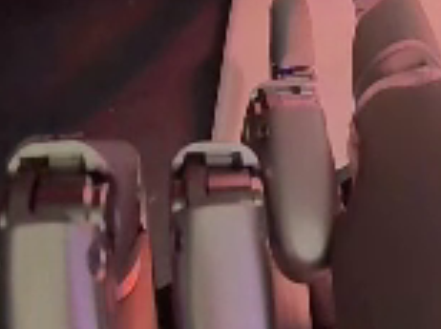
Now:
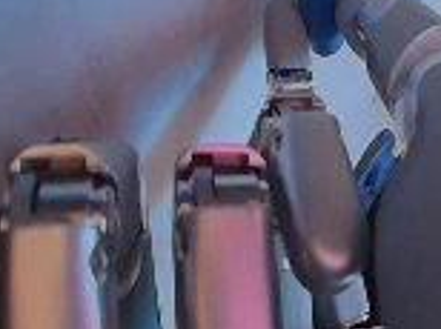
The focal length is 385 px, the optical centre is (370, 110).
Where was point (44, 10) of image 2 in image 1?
out of view
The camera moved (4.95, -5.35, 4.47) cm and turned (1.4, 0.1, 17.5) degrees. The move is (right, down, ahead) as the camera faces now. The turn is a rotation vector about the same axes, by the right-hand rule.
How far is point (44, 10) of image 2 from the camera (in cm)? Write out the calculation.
Match in image 1: out of view, so can't triangulate
Depth by eye ≈ 7.0 cm
